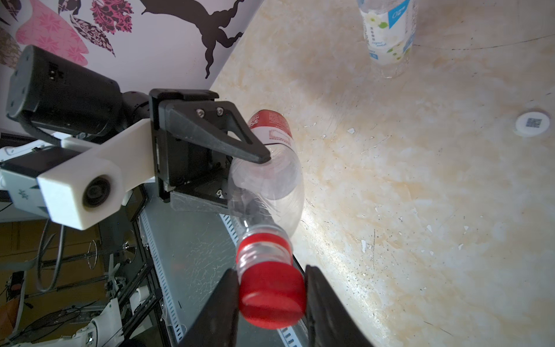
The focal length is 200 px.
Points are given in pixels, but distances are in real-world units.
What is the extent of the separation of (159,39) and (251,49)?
25.6cm

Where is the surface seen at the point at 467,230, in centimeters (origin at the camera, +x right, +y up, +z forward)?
(28.0, -7.7, 30.2)

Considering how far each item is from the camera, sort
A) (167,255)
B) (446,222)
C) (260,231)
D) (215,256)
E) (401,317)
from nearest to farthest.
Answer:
(260,231), (446,222), (401,317), (215,256), (167,255)

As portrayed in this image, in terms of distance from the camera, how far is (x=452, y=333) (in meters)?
0.30

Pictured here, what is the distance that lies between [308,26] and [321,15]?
35 millimetres

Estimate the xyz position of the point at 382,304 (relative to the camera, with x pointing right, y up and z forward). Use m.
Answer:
(0.179, -0.208, 0.350)

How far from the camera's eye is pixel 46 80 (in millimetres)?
139

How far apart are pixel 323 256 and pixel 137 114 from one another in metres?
0.38

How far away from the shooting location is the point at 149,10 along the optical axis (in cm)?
47.0

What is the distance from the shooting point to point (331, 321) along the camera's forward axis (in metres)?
0.07

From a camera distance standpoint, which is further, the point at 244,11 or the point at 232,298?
the point at 244,11

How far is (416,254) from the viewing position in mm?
331

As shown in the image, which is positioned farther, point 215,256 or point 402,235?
point 215,256

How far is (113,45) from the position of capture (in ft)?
1.56

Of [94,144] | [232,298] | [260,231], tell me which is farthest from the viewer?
[94,144]

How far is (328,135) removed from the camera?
1.377 feet

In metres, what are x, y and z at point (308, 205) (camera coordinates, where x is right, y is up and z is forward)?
(0.067, -0.064, 0.432)

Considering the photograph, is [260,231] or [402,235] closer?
[260,231]

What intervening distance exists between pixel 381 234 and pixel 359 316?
0.14m

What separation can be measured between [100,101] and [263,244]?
0.20 meters

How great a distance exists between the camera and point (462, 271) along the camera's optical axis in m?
0.30

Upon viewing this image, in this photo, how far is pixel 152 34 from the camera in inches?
19.90

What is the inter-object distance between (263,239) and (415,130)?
1.171 feet
